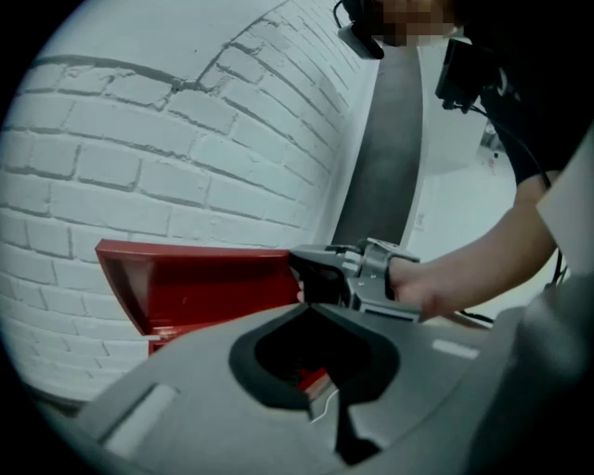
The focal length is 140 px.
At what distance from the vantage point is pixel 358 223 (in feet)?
1.253

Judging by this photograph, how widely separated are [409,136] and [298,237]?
1.422 feet

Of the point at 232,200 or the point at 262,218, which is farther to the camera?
the point at 262,218

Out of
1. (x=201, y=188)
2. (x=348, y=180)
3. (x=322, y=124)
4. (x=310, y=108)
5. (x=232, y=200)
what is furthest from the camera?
(x=348, y=180)

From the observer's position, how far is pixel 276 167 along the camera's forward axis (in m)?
0.266

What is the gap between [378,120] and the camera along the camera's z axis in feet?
1.150

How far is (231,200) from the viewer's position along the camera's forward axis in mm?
228

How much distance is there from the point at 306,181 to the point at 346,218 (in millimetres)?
168

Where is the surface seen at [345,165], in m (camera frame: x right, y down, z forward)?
(0.145, -0.221, 0.399)

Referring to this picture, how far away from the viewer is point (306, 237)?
1.258 feet

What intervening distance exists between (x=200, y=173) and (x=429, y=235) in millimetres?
2973

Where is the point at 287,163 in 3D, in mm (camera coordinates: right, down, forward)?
(-26, -156, 281)

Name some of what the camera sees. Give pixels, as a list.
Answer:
- white brick wall (139, 139)
- box door (204, 284)

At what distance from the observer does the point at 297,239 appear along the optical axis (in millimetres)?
364

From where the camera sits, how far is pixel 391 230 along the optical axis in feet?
1.048

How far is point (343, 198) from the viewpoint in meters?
0.416

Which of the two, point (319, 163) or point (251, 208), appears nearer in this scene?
point (251, 208)

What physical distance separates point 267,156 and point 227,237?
0.172m
